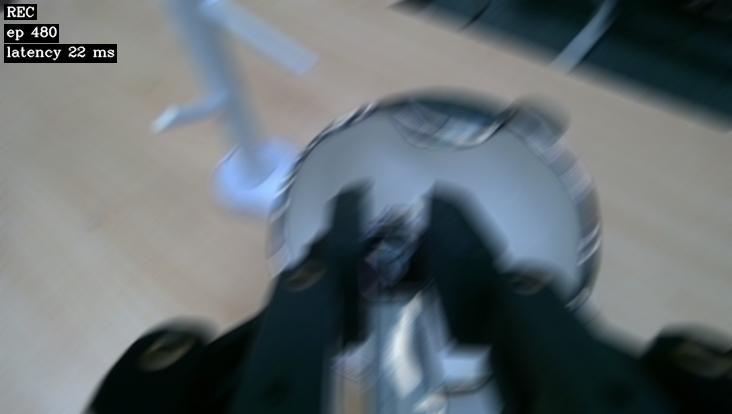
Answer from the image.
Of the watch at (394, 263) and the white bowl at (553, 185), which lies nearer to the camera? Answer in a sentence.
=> Between the white bowl at (553, 185) and the watch at (394, 263), the nearer to the camera turns out to be the watch.
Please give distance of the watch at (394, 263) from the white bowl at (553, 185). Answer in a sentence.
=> A string stretched from the watch at (394, 263) to the white bowl at (553, 185) would measure 0.100 m.
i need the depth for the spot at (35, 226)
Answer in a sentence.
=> The spot at (35, 226) lies at roughly 0.268 m from the camera.
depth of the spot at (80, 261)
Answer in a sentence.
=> The spot at (80, 261) sits 0.252 m from the camera.
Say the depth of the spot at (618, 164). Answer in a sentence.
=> The range from the camera to the spot at (618, 164) is 0.281 m.
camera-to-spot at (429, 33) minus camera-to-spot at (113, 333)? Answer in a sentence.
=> Relative to the spot at (113, 333), the spot at (429, 33) is further back by 0.147 m.
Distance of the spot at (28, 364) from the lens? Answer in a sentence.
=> The range from the camera to the spot at (28, 364) is 0.218 m.
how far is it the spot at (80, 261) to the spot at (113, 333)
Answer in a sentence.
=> Going straight from the spot at (80, 261) to the spot at (113, 333) covers 0.063 m.
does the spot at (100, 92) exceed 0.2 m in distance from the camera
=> Yes
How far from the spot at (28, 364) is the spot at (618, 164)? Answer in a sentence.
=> The Euclidean distance from the spot at (618, 164) to the spot at (28, 364) measures 0.412 m.
